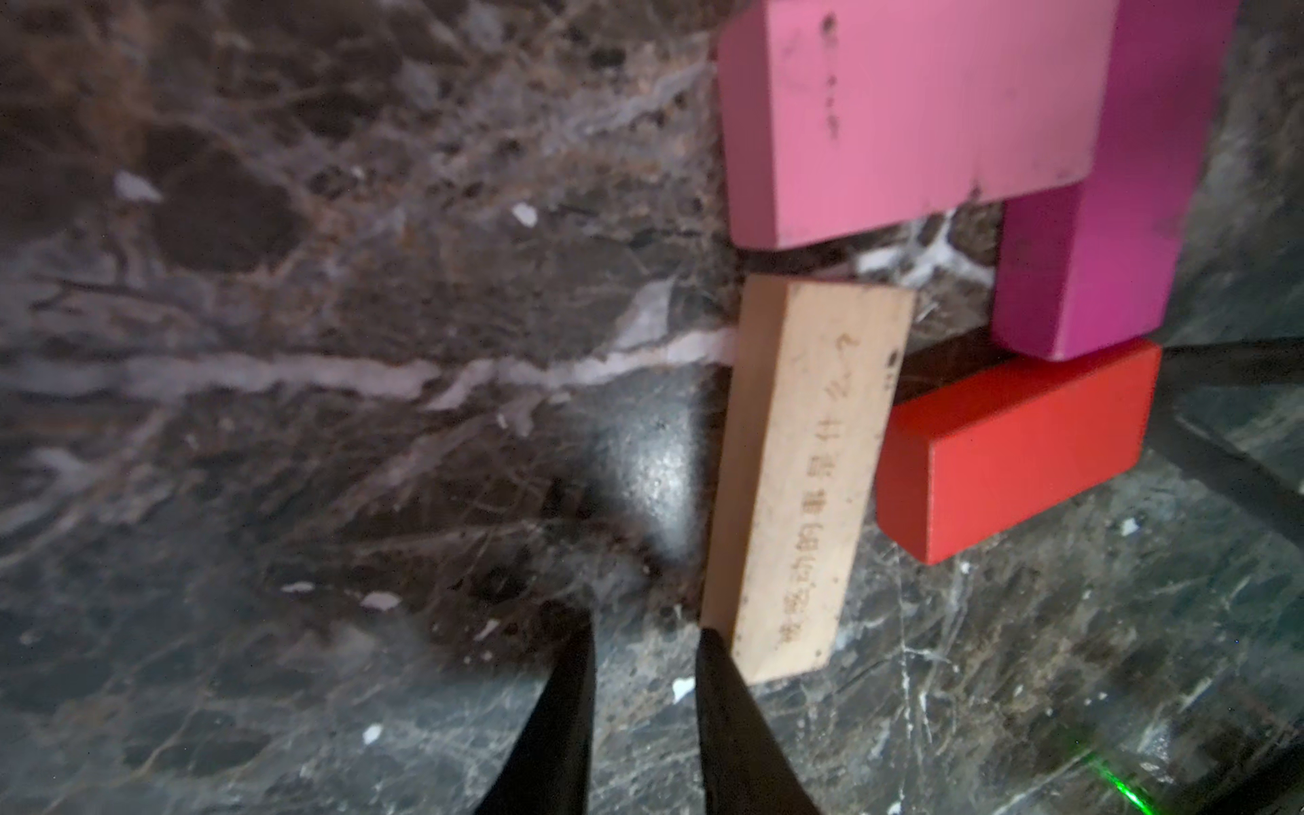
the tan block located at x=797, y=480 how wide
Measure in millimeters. 28 mm
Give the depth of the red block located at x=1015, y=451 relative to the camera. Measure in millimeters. 93 mm
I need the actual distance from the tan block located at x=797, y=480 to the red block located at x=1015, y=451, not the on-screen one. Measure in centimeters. 5.1 cm
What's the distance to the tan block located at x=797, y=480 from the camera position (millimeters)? 80 mm
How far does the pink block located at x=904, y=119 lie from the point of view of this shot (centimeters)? 6.5 cm
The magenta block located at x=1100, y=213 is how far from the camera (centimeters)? 8.1 cm
